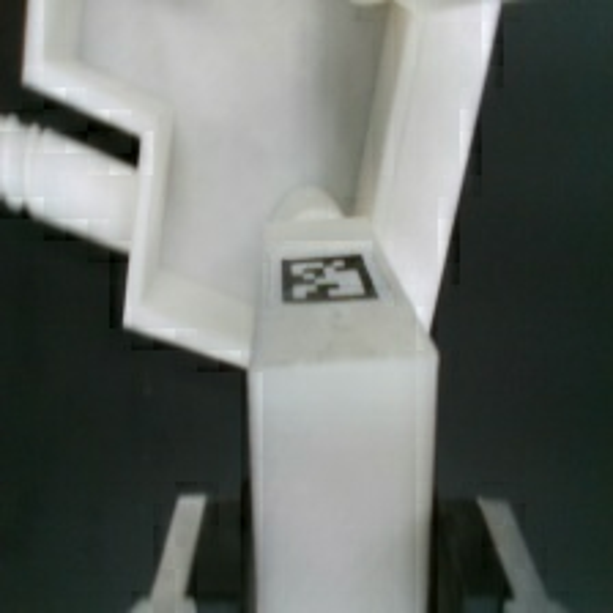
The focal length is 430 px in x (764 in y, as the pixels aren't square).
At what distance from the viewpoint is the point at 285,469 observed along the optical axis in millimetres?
67

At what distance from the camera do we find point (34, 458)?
0.163 metres

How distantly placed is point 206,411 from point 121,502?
0.128 ft

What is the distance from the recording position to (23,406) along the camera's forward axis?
15.9cm

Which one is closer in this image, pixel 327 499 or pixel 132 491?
pixel 327 499

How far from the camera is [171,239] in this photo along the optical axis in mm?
154

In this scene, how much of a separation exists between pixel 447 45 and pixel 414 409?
0.080 metres

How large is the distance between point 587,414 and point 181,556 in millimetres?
178

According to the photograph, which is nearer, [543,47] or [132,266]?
[132,266]

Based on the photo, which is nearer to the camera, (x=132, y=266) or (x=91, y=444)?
(x=132, y=266)

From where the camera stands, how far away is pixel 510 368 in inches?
6.97

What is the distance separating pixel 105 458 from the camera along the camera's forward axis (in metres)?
0.166

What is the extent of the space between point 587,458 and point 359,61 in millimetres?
139

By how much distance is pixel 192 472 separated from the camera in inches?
6.71

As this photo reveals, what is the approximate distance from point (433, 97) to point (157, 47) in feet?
0.293

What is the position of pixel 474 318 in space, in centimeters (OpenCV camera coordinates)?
(6.5, 0.4, 17.2)

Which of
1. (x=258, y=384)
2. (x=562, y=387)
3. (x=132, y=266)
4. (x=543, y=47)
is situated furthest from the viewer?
(x=562, y=387)

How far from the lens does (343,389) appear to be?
0.219 feet

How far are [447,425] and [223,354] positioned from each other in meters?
0.096

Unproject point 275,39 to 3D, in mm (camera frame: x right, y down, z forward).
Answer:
(-12, -50, 147)

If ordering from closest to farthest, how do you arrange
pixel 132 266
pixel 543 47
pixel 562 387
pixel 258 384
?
pixel 258 384 < pixel 132 266 < pixel 543 47 < pixel 562 387

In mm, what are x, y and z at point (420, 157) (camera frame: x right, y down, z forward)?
(33, -24, 131)

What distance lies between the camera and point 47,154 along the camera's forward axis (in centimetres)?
13.2
